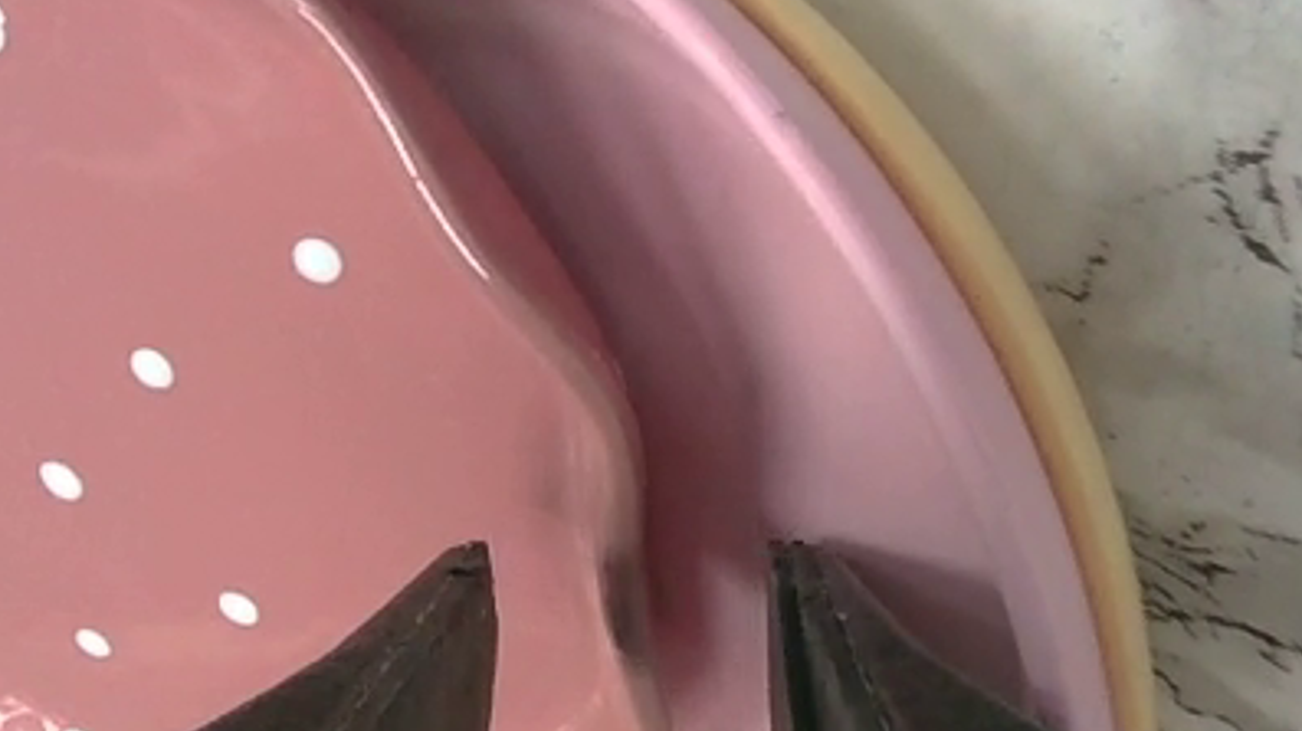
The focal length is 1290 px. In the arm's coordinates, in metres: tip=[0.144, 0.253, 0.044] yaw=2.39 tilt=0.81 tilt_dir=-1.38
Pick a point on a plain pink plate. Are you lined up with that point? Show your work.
Plain pink plate: at (821, 398)
Going straight down, the gripper lands at: (638, 577)
Gap right in the picture ≈ 0.014 m
Gap up in the picture ≈ 0.021 m
Picture right, in the arm's axes = (cos(yaw), sin(yaw)) = (cos(2.39), sin(2.39)) = (-0.731, 0.683)
Picture up, in the arm's axes = (-sin(yaw), cos(yaw)) = (-0.683, -0.731)
Move = gap right · picture right + gap up · picture up = 0.014 · (-0.731, 0.683) + 0.021 · (-0.683, -0.731) = (-0.025, -0.006) m
New position = tip + move = (0.144, 0.253) + (-0.025, -0.006) = (0.119, 0.247) m
Length of the move = √((-0.025)² + (-0.006)²) = 0.026 m
Lined up (within 0.02 m)? 0.026 ≥ 0.02, so no
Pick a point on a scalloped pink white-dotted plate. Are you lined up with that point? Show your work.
Scalloped pink white-dotted plate: at (113, 316)
Going straight down, the gripper lands at: (638, 577)
Gap right in the picture ≈ -0.069 m
Gap up in the picture ≈ 0.024 m
Picture right, in the arm's axes = (cos(yaw), sin(yaw)) = (cos(2.39), sin(2.39)) = (-0.731, 0.683)
Picture up, in the arm's axes = (-sin(yaw), cos(yaw)) = (-0.683, -0.731)
Move = gap right · picture right + gap up · picture up = -0.069 · (-0.731, 0.683) + 0.024 · (-0.683, -0.731) = (0.034, -0.065) m
New position = tip + move = (0.144, 0.253) + (0.034, -0.065) = (0.178, 0.188) m
Length of the move = √(0.034² + (-0.065)²) = 0.073 m
Lined up (within 0.02 m)? 0.073 ≥ 0.02, so no
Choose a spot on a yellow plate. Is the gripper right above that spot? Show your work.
Yellow plate: at (982, 267)
Going straight down, the gripper lands at: (638, 577)
Gap right in the picture ≈ 0.038 m
Gap up in the picture ≈ 0.044 m
Picture right, in the arm's axes = (cos(yaw), sin(yaw)) = (cos(2.39), sin(2.39)) = (-0.731, 0.683)
Picture up, in the arm's axes = (-sin(yaw), cos(yaw)) = (-0.683, -0.731)
Move = gap right · picture right + gap up · picture up = 0.038 · (-0.731, 0.683) + 0.044 · (-0.683, -0.731) = (-0.058, -0.006) m
New position = tip + move = (0.144, 0.253) + (-0.058, -0.006) = (0.086, 0.247) m
Length of the move = √((-0.058)² + (-0.006)²) = 0.058 m
Lined up (within 0.02 m)? 0.058 ≥ 0.02, so no
